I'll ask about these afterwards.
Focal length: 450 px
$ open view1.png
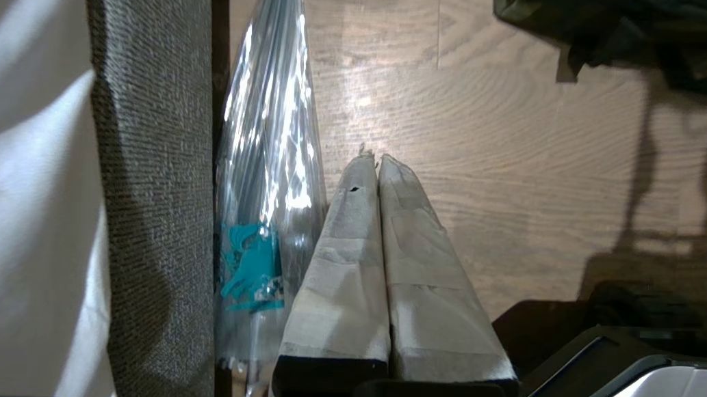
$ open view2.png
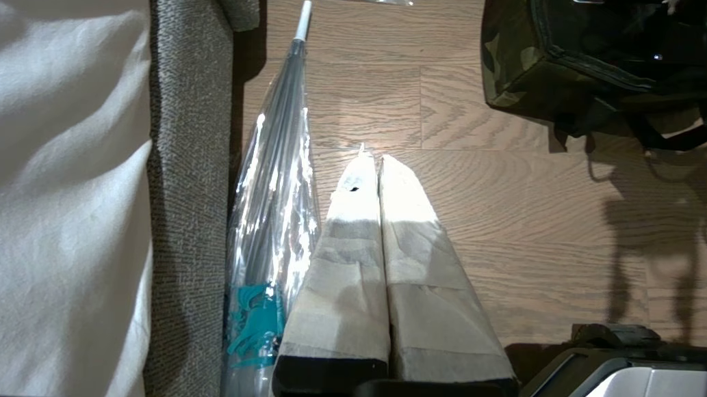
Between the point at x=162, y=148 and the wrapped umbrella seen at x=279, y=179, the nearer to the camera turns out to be the point at x=162, y=148.
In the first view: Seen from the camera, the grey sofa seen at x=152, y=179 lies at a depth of 0.298 meters.
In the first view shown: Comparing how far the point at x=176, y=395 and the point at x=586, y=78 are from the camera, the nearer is the point at x=176, y=395.
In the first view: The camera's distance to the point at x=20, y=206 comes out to 0.170 meters.
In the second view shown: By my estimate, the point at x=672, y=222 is 0.649 meters from the camera.
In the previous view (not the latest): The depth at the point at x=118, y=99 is 0.257 meters.
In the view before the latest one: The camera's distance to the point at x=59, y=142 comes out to 0.198 meters.
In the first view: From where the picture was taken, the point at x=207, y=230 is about 0.422 meters away.
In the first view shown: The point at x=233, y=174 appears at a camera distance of 0.490 meters.
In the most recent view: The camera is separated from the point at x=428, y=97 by 0.662 meters.
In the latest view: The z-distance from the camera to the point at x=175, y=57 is 0.344 meters.
